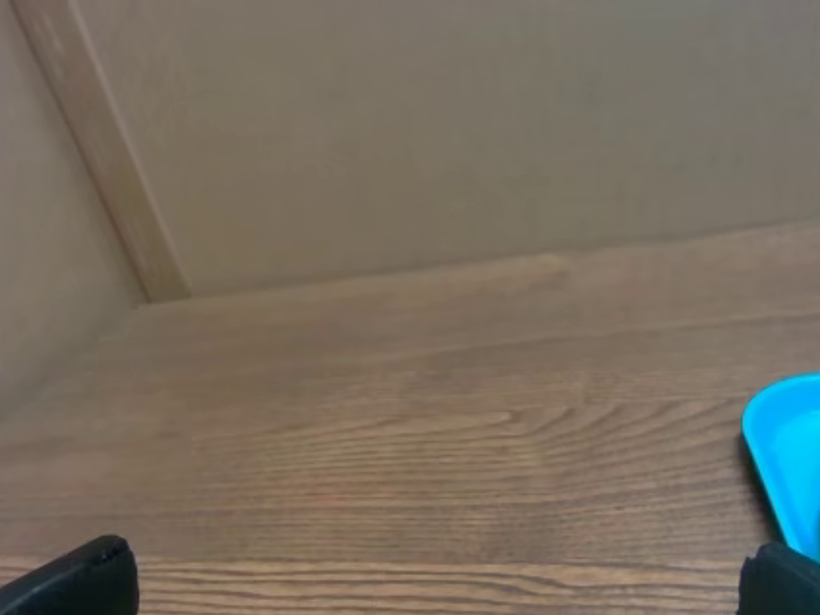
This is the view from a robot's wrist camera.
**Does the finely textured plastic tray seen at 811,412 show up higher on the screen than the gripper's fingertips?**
yes

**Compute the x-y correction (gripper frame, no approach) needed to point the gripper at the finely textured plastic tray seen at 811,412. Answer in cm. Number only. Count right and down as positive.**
(20.0, 10.7)

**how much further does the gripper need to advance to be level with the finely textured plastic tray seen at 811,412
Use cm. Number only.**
21.9

